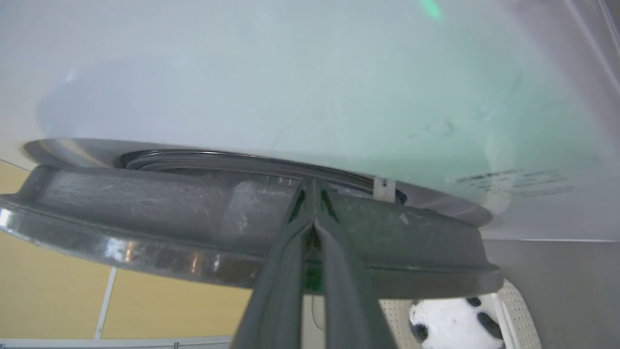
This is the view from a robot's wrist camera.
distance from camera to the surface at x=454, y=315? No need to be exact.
approx. 16 inches
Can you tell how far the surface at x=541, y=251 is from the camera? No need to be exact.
approx. 16 inches
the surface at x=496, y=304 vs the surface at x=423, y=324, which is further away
the surface at x=423, y=324
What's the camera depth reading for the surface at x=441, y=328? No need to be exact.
approx. 17 inches
